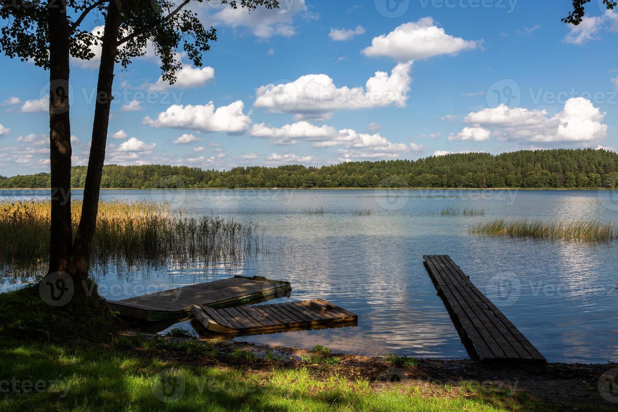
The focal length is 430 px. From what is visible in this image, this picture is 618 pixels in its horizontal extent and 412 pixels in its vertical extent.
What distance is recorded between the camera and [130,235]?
17672mm

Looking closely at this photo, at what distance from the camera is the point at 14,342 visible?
18.3 ft

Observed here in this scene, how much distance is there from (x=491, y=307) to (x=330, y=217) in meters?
30.5

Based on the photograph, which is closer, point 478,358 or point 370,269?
point 478,358

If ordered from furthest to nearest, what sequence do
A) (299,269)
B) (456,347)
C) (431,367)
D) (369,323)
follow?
(299,269) → (369,323) → (456,347) → (431,367)

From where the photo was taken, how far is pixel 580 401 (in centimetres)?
511

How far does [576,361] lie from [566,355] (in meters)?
0.30

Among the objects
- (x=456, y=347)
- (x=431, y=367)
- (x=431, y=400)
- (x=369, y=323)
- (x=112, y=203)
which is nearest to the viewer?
(x=431, y=400)

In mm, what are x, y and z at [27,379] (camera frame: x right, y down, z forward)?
(-2901, 1792, 4438)

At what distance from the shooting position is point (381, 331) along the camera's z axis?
30.0 feet

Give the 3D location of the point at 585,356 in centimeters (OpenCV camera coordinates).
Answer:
(500, 272, 779)

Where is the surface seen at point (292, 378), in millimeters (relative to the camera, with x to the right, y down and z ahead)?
(-203, 2172, 5406)

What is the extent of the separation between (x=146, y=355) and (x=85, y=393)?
205cm

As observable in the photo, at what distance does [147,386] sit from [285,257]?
14451 millimetres

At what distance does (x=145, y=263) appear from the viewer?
16.5 m

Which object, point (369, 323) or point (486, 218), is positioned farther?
point (486, 218)

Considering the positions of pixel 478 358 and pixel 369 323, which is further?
pixel 369 323

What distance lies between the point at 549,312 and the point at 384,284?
482 cm

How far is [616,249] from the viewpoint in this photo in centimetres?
2086

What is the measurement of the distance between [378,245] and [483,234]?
8553mm

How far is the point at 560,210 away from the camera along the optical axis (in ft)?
158

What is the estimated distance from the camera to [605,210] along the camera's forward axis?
159 feet

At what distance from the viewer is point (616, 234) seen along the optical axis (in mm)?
23812
